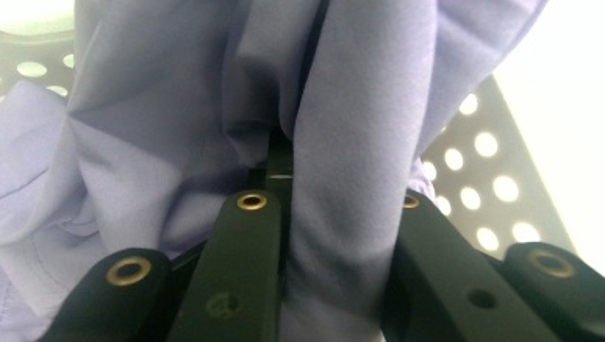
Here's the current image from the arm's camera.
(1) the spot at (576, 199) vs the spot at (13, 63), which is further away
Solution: spot at (576, 199)
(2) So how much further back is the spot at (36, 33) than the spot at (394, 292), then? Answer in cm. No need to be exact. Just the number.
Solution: 4
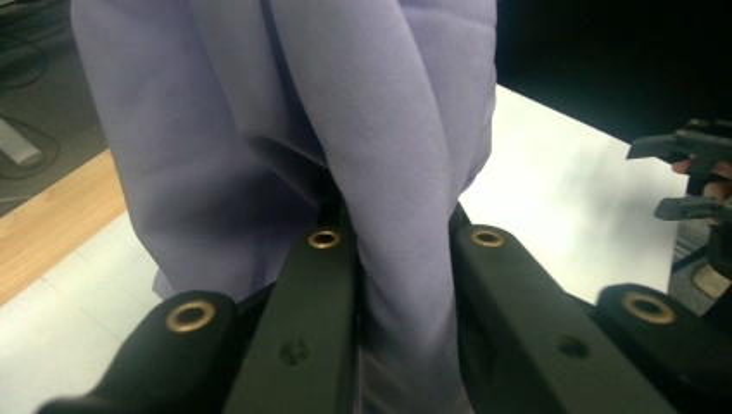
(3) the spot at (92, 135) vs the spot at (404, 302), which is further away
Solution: spot at (92, 135)
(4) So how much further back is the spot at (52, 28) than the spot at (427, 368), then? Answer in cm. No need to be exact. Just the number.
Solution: 154
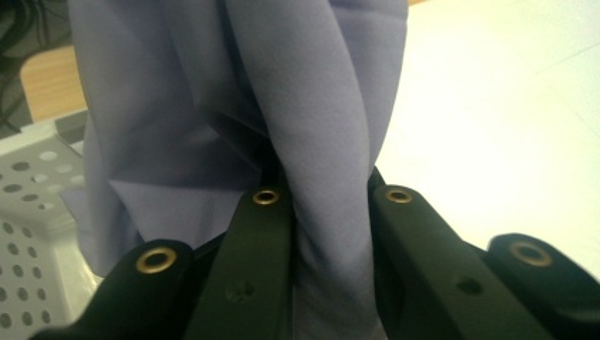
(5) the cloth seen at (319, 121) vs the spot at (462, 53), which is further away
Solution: spot at (462, 53)
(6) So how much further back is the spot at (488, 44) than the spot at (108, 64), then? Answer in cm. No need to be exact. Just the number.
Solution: 27
